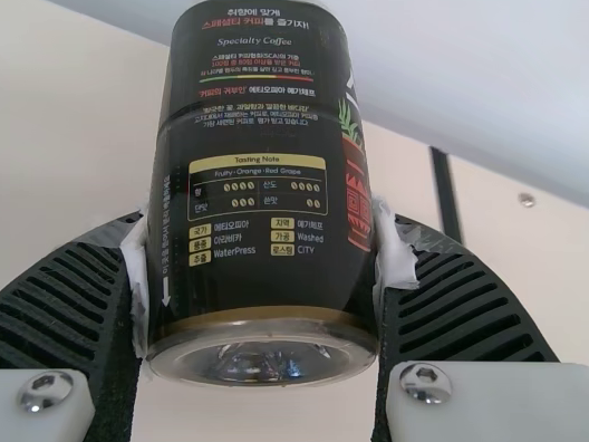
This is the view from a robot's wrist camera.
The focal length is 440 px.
[INFO] point (426,395) depth value: 6 centimetres
[INFO] point (156,90) depth value: 27 centimetres
[INFO] point (481,243) depth value: 31 centimetres
[INFO] point (397,304) depth value: 9 centimetres
[INFO] point (462,13) depth value: 32 centimetres
[INFO] point (565,55) depth value: 34 centimetres
